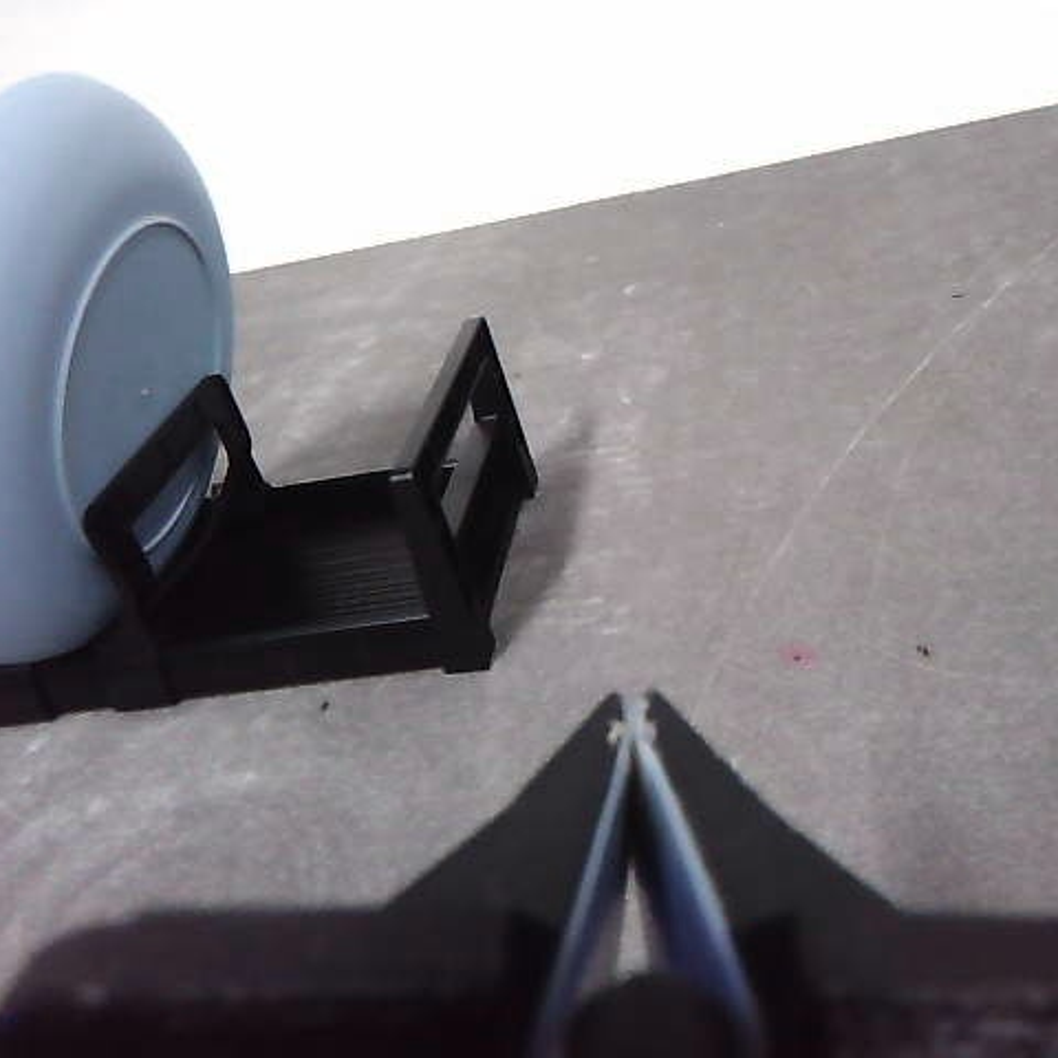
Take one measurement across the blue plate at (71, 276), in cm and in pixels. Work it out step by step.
True size ≈ 18.1 cm
Opposite edges: (71, 78), (71, 649)
Apparent size = 649 - 78 = 571 px
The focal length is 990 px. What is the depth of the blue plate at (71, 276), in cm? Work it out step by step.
Depth = focal length * true size / apparent size = 990 * 18.1 / 571 = 31.4 cm
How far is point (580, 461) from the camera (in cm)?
43.7
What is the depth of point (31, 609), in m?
0.310
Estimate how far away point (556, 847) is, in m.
0.088
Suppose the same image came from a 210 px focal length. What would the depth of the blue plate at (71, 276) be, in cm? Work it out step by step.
Depth = focal length * true size / apparent size = 210 * 18.1 / 571 = 6.7 cm
